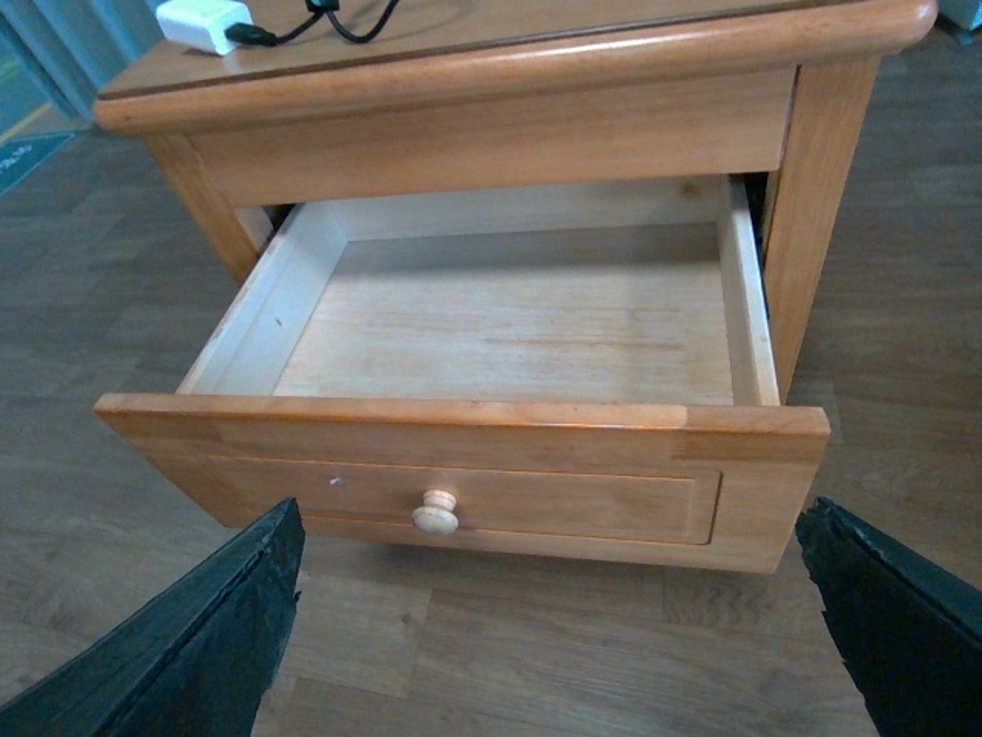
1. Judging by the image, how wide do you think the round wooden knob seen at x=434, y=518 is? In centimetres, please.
about 2.1 centimetres
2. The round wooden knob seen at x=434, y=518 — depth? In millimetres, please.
about 326 millimetres
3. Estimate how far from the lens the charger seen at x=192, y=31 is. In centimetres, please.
about 38.8 centimetres
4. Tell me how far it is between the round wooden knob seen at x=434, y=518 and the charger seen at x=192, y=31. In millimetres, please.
about 344 millimetres
